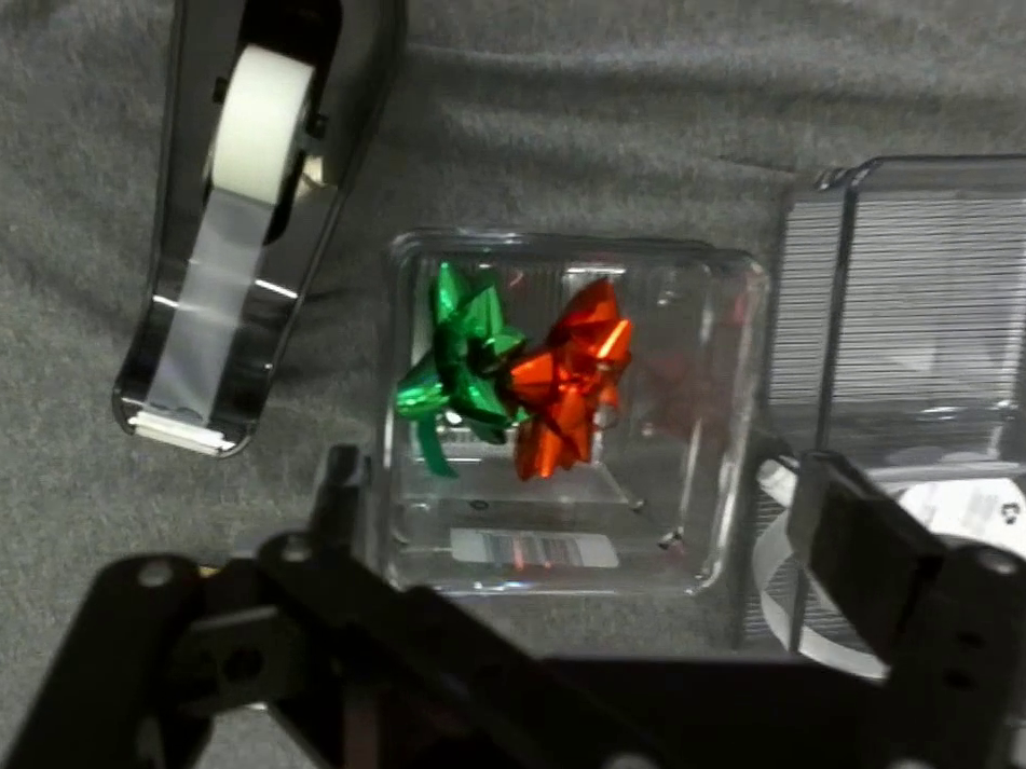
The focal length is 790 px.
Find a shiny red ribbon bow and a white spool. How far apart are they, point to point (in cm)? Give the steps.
Shiny red ribbon bow: pixel (563, 379), depth ≈ 23.7 cm
White spool: pixel (271, 79), depth ≈ 22.4 cm
Offset across the image ≈ 12.0 cm
Depth offset = 23.7 - 22.4 = 1.3 cm
Total distance = √(offset across the image² + depth offset²) = √(12.0² + 1.3²) = 12.1 cm
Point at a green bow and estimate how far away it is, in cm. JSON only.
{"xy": [453, 379], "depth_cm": 23.0}
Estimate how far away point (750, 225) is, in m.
0.30
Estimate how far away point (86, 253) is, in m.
0.29
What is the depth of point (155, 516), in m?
0.32
